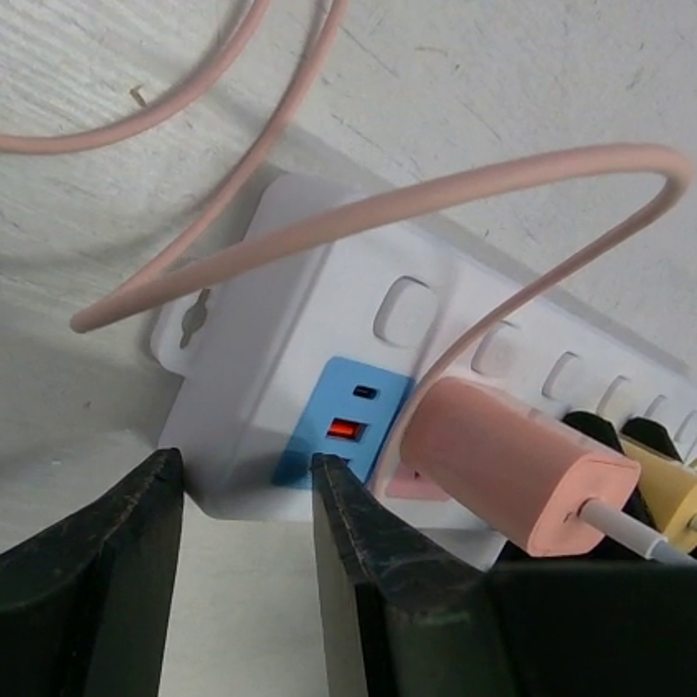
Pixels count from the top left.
sideways alignment to the white power strip near (x=377, y=298)	3 cm right
distance from camera to the yellow plug near (x=678, y=494)	20 cm
the white power strip near (x=377, y=298) z distance from camera	14 cm
the yellow plug near (x=678, y=494) L-R distance from jaws	13 cm right
